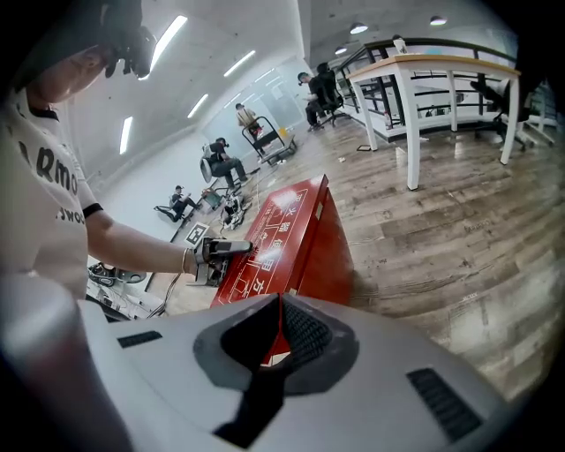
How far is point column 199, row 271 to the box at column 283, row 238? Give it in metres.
~0.21 metres
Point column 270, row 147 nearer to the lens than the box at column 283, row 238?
No.
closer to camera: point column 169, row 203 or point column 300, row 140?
Closer: point column 300, row 140
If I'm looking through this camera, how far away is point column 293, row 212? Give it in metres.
0.27 metres.
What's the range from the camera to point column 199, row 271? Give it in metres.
Maybe 0.27 metres.
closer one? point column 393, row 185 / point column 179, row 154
Point column 393, row 185 is nearer the lens.
